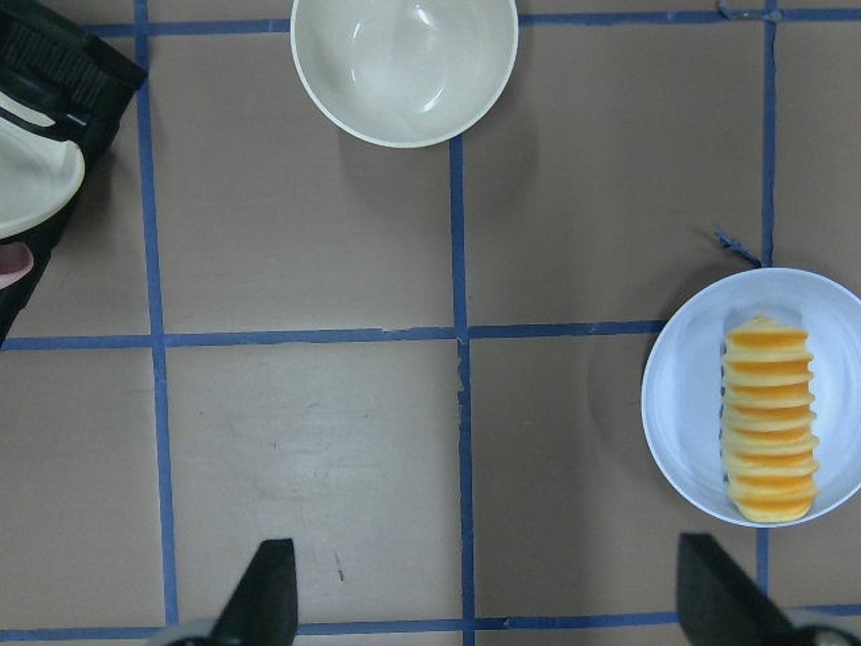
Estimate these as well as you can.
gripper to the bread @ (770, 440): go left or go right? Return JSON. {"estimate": "right"}
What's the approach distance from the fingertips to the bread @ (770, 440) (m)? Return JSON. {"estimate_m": 0.292}
